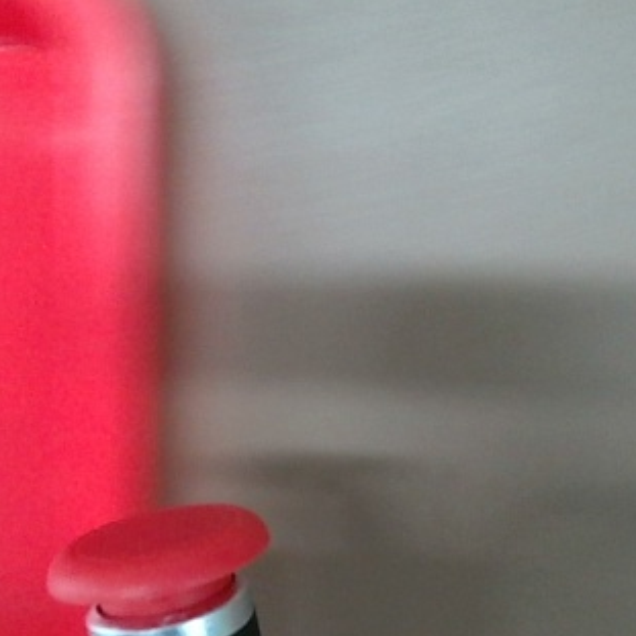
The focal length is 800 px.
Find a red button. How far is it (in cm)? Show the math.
Pixel: (160, 565)
Edge pixels: (49, 592), (266, 534)
Span in pixels = sqrt((266 - 49)^2 + (592 - 534)^2) = 225 px
Actual span ≈ 3.9 cm
Distance = focal length * actual span / span in pixels = 800 * 3.9 / 225 = 13.9 cm
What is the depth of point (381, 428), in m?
0.225
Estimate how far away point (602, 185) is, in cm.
19.7
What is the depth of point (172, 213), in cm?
22.1
